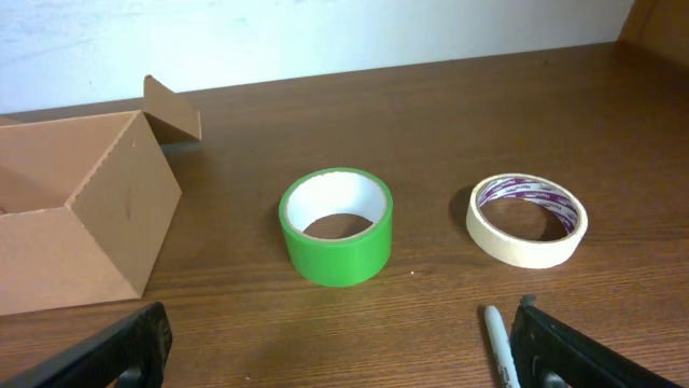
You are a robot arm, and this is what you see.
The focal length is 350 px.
The distance separating the white marker at pixel <500, 347> from the fingertips is 18.1 centimeters.
With respect to the gripper tips, the lateral displacement of the green tape roll at pixel <336, 255> is 0.4 centimeters left.
In the gripper's forward direction, the gap from the tips to the cream tape roll at pixel <528, 248> measures 15.3 centimeters.
Relative to the gripper, the cream tape roll at pixel <528, 248> is on the right.
The along-axis distance from the fingertips to the green tape roll at pixel <336, 255> works out to 13.8 centimeters.
